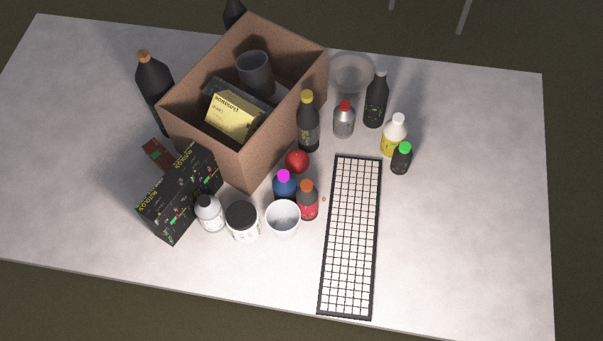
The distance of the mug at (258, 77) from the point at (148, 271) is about 57 cm.
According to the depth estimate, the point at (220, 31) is 265 cm from the camera.
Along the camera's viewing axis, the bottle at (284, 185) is 121 cm out.
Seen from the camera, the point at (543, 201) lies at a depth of 130 cm.
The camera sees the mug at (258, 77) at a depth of 131 cm.
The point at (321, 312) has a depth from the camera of 117 cm.
